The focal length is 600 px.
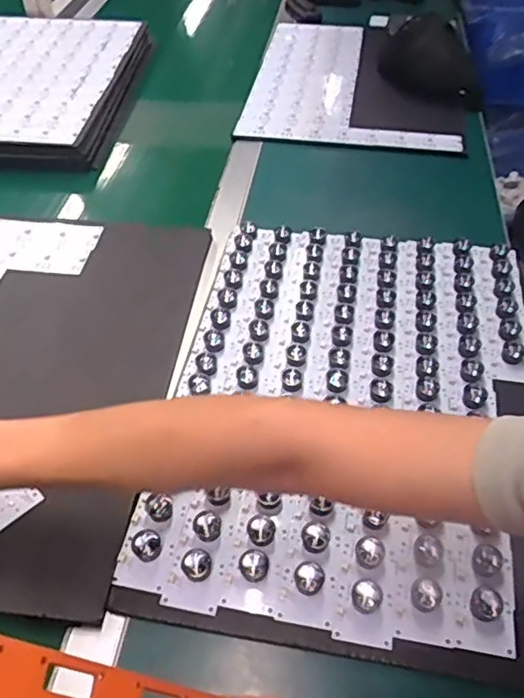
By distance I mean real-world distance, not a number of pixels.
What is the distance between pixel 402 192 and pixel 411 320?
35.1cm

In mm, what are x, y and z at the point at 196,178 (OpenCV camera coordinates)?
(-98, -255, 901)

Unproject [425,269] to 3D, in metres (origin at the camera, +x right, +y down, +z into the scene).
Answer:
(0.191, -0.092, 0.696)

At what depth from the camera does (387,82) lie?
3.499 feet

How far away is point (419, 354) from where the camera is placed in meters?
0.614

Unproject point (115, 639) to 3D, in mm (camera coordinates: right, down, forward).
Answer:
(-110, 218, 449)

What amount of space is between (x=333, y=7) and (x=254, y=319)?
985 mm

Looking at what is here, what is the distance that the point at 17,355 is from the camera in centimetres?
66.1

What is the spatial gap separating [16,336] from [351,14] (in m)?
1.086

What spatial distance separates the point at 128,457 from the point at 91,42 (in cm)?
96.5

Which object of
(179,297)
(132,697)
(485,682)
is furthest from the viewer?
(179,297)

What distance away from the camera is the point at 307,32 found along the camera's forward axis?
1152 mm

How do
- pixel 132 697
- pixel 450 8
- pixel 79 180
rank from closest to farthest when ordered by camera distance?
pixel 132 697 < pixel 79 180 < pixel 450 8

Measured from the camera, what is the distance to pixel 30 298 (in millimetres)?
689

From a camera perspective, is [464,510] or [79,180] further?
[79,180]

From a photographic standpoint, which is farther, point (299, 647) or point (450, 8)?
point (450, 8)

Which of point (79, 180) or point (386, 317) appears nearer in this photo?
point (386, 317)

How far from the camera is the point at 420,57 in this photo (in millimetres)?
1056

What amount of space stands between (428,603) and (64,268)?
532 millimetres

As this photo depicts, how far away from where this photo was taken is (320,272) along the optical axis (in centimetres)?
70.1

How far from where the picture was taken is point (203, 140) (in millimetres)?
897

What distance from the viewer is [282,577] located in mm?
468

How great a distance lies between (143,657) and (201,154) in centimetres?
69.0
